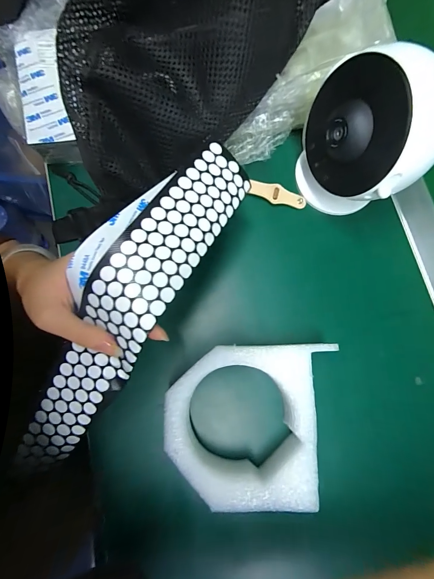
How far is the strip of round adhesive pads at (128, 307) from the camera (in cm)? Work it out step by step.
Opposite edges: (219, 144), (16, 465)
Real span ≈ 27.5 cm
Span in pixels = √((219 - 16)² + (465 - 144)²) = 380 px
Focal length ≈ 290 px
Distance = focal length · real span / span in pixels = 290 · 27.5 / 380 = 21.0 cm
